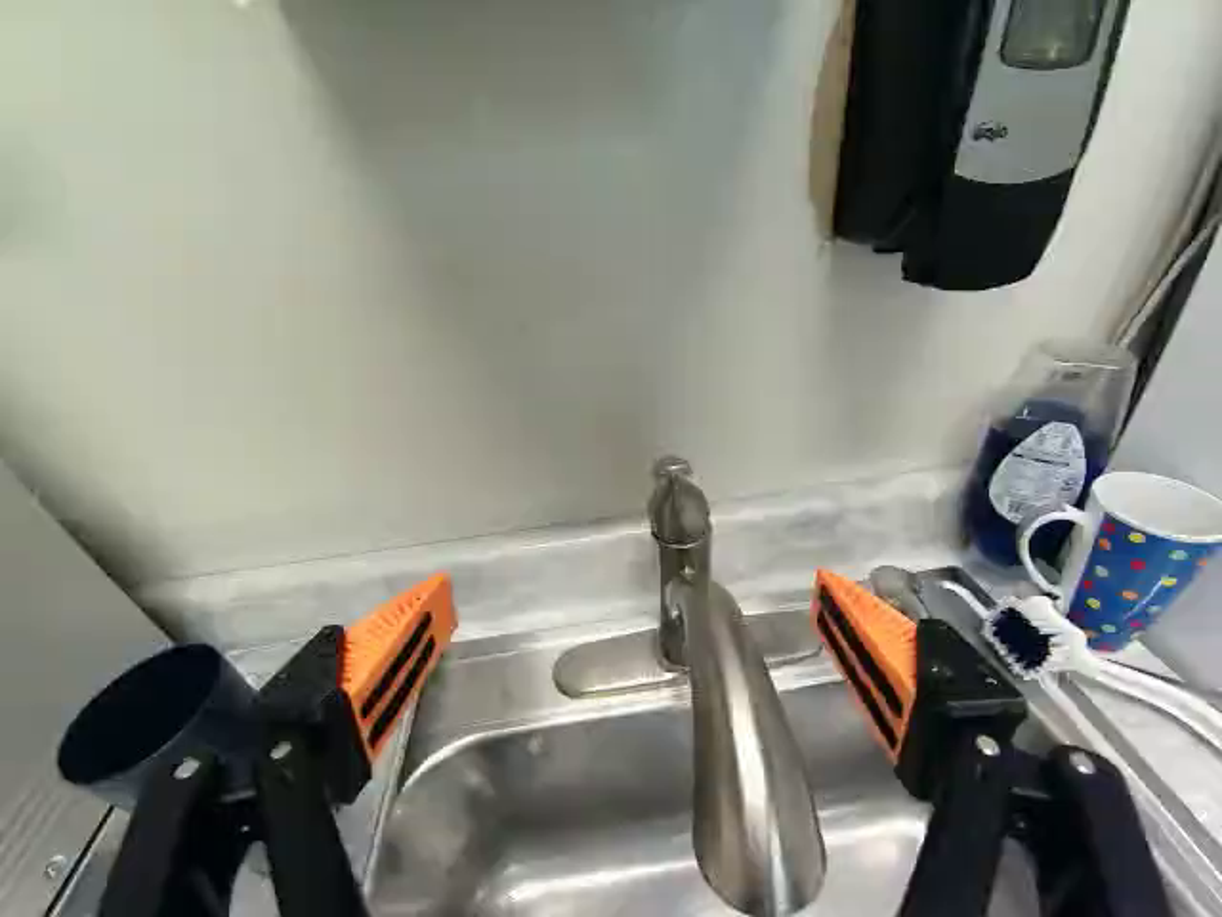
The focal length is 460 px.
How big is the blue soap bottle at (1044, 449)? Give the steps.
Actual size ≈ 21.5 cm
Edge pixels: (1002, 564), (1084, 344)
Size in pixels = √((1084 - 1002)² + (564 - 344)²) = 235 px
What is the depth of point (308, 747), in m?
0.105
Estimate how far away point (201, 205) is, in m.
0.300
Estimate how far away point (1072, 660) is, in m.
0.366
